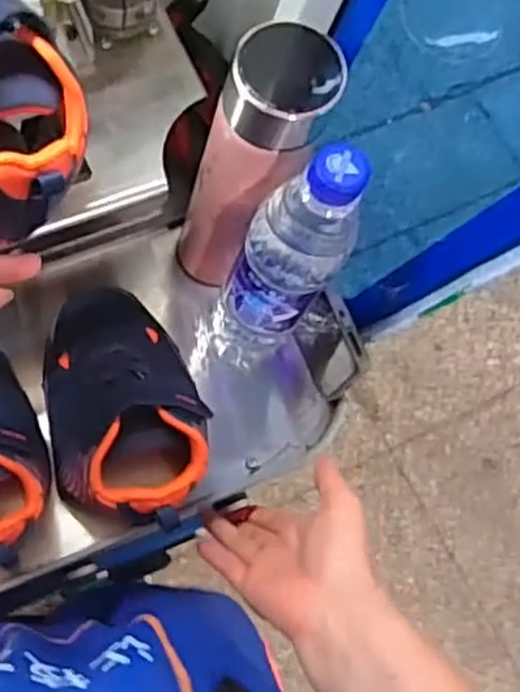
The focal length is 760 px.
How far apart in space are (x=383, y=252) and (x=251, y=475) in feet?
2.547

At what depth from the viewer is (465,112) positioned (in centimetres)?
187.6

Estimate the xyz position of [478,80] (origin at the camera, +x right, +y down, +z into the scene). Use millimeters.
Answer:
(495, -622, 1983)

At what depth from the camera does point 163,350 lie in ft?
1.914

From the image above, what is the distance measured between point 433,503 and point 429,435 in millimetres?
134

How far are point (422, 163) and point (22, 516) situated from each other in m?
1.515

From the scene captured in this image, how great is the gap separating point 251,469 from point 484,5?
1.919 meters

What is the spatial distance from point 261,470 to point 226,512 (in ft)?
0.152

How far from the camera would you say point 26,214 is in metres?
0.372

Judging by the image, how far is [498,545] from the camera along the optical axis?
4.917 feet

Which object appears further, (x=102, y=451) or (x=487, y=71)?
(x=487, y=71)

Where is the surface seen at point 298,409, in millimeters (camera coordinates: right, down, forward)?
(26, 53, 618)

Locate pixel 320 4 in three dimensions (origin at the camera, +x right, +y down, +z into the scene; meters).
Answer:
(0.029, -0.191, 0.456)

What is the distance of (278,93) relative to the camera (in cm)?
50.6

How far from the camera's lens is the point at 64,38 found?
0.478 m

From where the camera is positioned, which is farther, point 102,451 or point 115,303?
point 115,303

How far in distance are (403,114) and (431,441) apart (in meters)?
0.765

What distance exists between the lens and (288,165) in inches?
18.45

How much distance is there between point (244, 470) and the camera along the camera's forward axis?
58.7 centimetres

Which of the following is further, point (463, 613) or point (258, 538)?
point (463, 613)

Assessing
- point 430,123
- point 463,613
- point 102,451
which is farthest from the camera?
point 430,123

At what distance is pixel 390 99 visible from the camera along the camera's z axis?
5.994 ft

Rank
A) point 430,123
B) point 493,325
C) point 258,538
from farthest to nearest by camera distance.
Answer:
1. point 430,123
2. point 493,325
3. point 258,538
